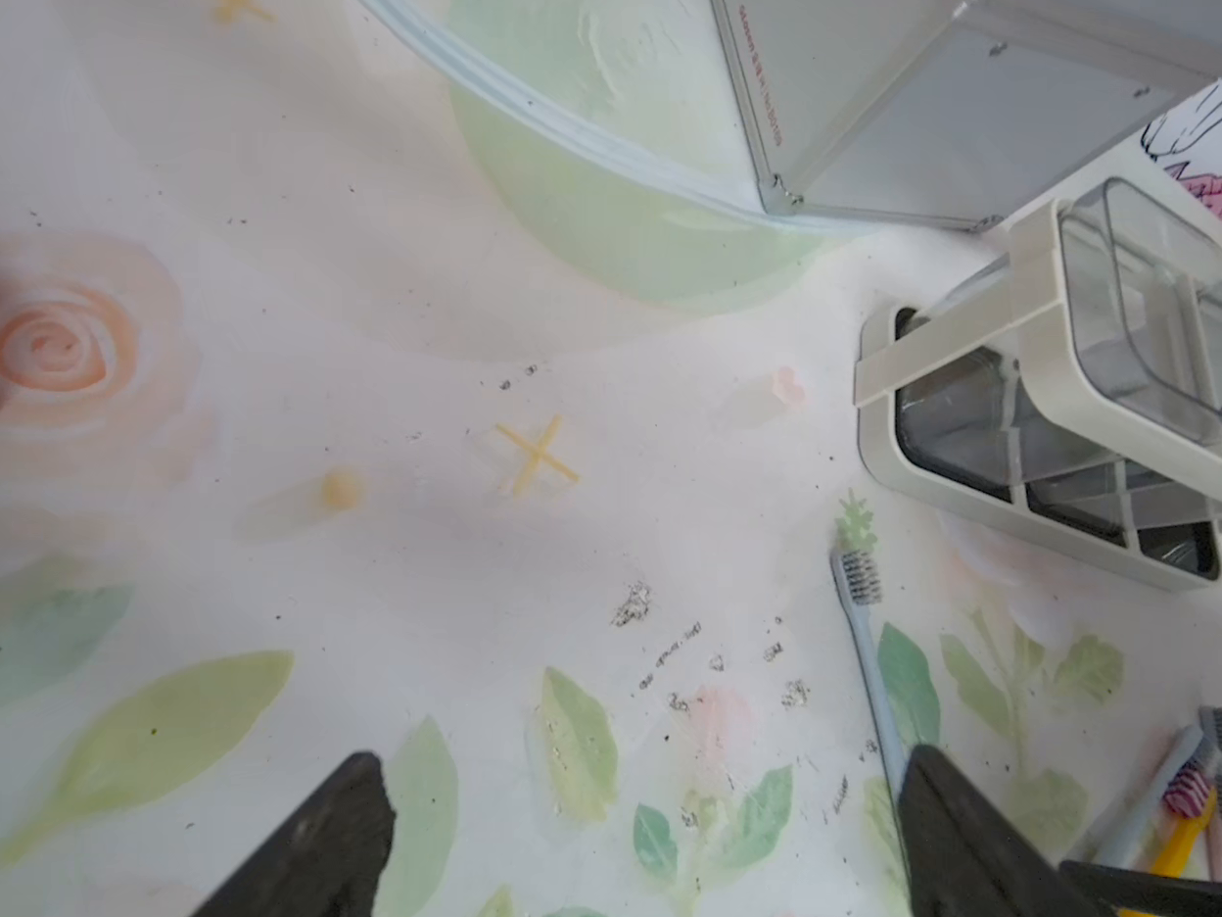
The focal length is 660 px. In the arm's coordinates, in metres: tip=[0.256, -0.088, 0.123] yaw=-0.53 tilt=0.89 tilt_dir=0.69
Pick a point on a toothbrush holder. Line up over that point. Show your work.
Toothbrush holder: pixel (1039, 278)
Going straight down, the gripper lands at: (495, 732)
Error right in the picture ≈ 0.157 m
Error up in the picture ≈ 0.134 m
Picture right, in the arm's axes = (cos(yaw), sin(yaw)) = (cos(-0.53), sin(-0.53)) = (0.863, -0.506)
Picture up, in the arm's axes = (-sin(yaw), cos(yaw)) = (0.506, 0.863)
Move = error right * picture right + error up * picture up = 0.157 * (0.863, -0.506) + 0.134 * (0.506, 0.863) = (0.203, 0.036) m
New position = tip + move = (0.256, -0.088) + (0.203, 0.036) = (0.459, -0.052) m
Length of the move = sqrt(0.203^2 + 0.036^2) = 0.206 m
Already lined up (within 0.02 m)? 0.206 >= 0.02, so no
